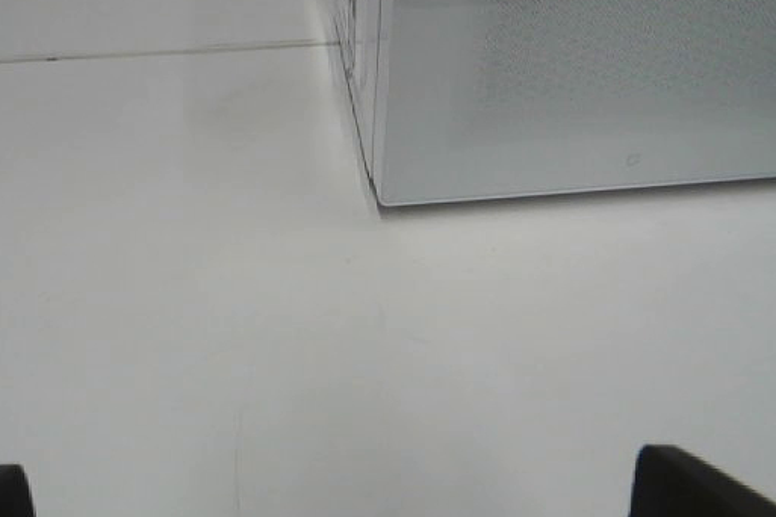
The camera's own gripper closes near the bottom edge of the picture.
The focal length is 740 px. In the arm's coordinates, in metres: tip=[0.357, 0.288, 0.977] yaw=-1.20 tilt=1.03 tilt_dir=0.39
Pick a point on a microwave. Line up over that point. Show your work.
Microwave: at (498, 86)
Where the gripper would land: below the picture
Gap right in the picture ≈ 0.107 m
Gap up in the picture ≈ 0.352 m
Picture right, in the arm's axes = (cos(yaw), sin(yaw)) = (cos(-1.20), sin(-1.20)) = (0.362, -0.932)
Picture up, in the arm's axes = (-sin(yaw), cos(yaw)) = (0.932, 0.362)
Move = gap right × picture right + gap up × picture up = 0.107 × (0.362, -0.932) + 0.352 × (0.932, 0.362) = (0.367, 0.028) m
New position = tip + move = (0.357, 0.288) + (0.367, 0.028) = (0.724, 0.316) m
Length of the move = √(0.367² + 0.028²) = 0.368 m
Already lined up (within 0.02 m)? 0.368 ≥ 0.02, so no
